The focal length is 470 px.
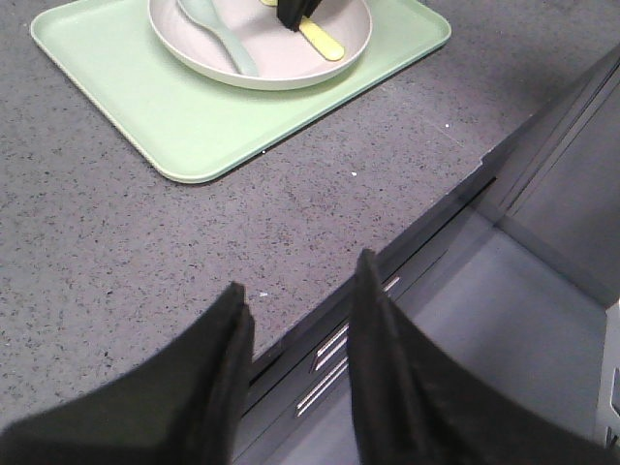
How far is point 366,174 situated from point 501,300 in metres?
0.939

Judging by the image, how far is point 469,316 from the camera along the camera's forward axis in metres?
1.169

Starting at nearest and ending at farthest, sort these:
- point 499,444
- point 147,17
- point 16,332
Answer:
point 499,444 < point 16,332 < point 147,17

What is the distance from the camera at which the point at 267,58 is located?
0.477m

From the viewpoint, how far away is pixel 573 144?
0.892m

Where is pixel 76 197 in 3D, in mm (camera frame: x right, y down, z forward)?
(-178, -11, 362)

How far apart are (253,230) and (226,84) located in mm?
165

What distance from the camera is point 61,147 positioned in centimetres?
38.8

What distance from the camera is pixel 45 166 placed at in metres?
0.375

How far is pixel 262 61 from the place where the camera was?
1.552 ft

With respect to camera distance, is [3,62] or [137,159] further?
[3,62]

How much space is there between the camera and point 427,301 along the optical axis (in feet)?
3.873

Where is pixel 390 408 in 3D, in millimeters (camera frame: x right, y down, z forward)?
(14, 36, 86)

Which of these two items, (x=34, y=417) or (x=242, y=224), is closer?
(x=34, y=417)

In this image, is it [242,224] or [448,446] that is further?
[242,224]

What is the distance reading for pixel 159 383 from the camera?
0.074 metres

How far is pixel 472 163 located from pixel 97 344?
336 millimetres

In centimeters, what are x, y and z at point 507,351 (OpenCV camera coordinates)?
(46.2, 33.0, 112.7)

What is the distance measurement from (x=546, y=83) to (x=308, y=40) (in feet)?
0.858

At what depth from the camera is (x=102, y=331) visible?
0.305 m

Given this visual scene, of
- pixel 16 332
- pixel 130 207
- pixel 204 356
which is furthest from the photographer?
pixel 130 207

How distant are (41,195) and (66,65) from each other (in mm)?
147
